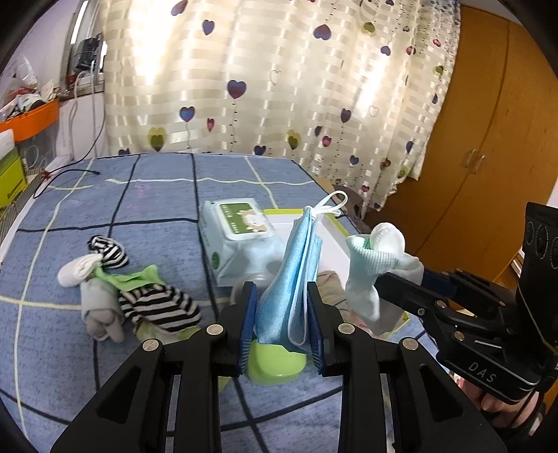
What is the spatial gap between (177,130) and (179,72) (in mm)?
177

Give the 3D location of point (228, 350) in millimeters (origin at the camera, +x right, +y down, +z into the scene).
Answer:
(-18, 44, 71)

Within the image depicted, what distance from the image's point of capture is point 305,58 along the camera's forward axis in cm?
51.8

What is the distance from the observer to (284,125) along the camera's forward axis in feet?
2.285

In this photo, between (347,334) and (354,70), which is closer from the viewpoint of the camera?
(347,334)

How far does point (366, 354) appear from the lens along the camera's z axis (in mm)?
62

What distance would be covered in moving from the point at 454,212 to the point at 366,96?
0.651m

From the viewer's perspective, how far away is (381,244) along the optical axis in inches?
5.33

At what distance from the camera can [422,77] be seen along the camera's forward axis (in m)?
0.588

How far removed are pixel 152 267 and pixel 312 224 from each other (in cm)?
23.7

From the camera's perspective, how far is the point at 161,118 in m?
0.478

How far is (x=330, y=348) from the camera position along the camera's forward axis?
7.0cm

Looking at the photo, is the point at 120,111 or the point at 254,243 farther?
the point at 120,111

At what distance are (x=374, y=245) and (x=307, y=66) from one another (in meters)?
0.689

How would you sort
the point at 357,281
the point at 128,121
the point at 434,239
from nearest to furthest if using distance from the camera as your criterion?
the point at 357,281 → the point at 128,121 → the point at 434,239

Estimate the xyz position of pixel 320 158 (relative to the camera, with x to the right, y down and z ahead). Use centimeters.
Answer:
(18.3, -32.2, 86.4)

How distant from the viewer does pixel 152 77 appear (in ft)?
1.284
